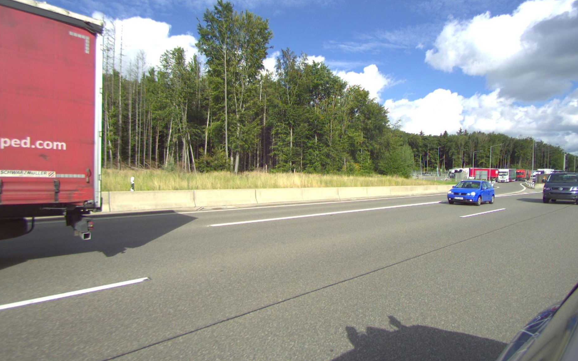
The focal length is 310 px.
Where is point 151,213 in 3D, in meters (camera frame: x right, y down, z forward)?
(-5.45, 1.25, 12.16)

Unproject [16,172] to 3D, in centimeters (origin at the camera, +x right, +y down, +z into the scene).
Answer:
(-389, -11, 432)

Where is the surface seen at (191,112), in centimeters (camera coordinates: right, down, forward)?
(-1834, -1228, 5745)

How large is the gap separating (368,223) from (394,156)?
214ft

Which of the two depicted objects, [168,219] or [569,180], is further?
[569,180]

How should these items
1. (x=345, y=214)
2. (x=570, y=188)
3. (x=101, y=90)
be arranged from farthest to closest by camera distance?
(x=570, y=188)
(x=345, y=214)
(x=101, y=90)

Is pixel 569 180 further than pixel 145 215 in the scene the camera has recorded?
Yes

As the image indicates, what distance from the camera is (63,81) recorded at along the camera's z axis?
4.68 metres

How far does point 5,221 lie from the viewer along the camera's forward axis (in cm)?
556

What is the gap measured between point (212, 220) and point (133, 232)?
272 centimetres

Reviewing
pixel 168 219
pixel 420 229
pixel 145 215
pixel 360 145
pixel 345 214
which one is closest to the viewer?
pixel 420 229

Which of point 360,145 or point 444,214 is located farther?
point 360,145

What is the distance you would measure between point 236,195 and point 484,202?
48.8ft

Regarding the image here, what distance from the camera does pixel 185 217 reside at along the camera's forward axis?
10954mm

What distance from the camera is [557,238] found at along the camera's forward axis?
7.77 metres

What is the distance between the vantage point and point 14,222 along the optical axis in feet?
17.7

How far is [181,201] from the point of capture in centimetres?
1380

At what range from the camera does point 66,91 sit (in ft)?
15.4

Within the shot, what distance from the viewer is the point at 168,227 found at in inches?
353

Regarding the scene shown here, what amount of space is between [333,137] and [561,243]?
60.6 meters

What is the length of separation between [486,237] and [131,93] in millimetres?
8569

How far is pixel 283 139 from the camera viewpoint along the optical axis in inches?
2333

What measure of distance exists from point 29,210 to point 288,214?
8.47 meters
